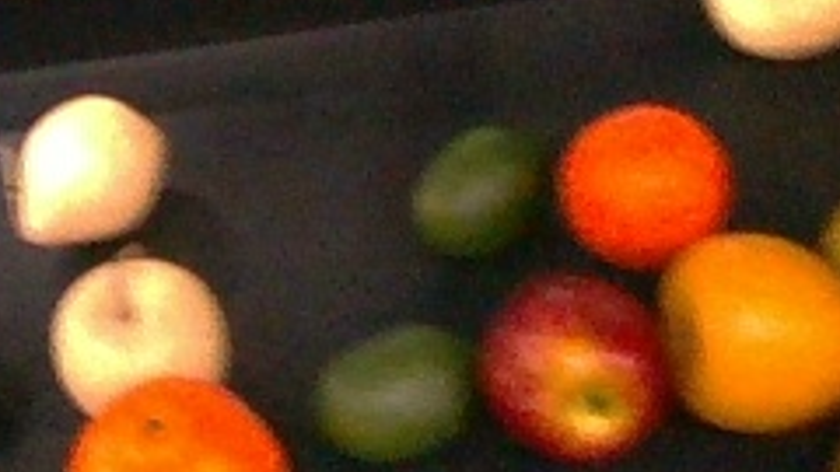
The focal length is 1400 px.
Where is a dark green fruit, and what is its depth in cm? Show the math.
Position in the image: (481, 197)
Edges: (414, 192), (544, 192)
Span in pixels = 544 - 414 = 130 px
Actual span ≈ 6.8 cm
Distance = focal length * actual span / span in pixels = 1400 * 6.8 / 130 = 73.2 cm
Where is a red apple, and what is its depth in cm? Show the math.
Position in the image: (572, 375)
Edges: (477, 367), (666, 367)
Span in pixels = 666 - 477 = 189 px
Actual span ≈ 8.4 cm
Distance = focal length * actual span / span in pixels = 1400 * 8.4 / 189 = 62.2 cm
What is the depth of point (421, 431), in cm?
64.8
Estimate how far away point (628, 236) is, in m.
0.689
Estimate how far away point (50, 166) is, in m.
0.806
